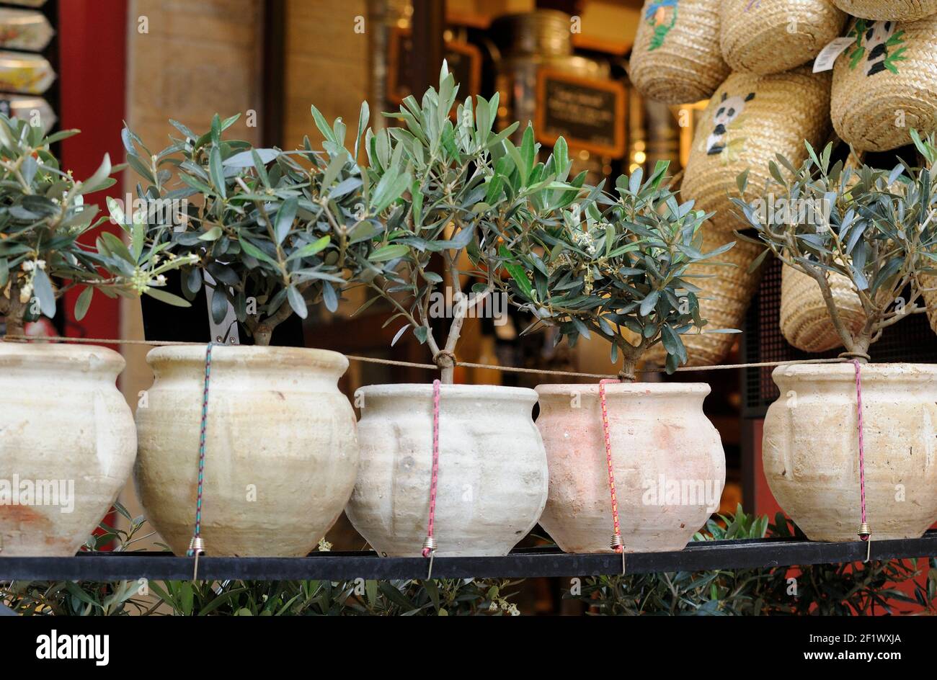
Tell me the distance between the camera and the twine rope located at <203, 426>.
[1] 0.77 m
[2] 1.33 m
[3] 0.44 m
[2]
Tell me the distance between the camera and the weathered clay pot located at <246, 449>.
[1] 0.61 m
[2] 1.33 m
[2]
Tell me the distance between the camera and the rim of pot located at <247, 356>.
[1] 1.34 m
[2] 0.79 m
[1]
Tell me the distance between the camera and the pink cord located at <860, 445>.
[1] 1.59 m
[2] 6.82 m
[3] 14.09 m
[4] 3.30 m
[1]
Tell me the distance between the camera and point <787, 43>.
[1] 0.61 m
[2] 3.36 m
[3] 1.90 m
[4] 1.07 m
[3]
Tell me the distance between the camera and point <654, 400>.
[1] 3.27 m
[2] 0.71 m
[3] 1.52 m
[3]
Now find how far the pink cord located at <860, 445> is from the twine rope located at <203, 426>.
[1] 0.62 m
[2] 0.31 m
[1]
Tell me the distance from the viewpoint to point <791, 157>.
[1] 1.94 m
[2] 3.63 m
[1]
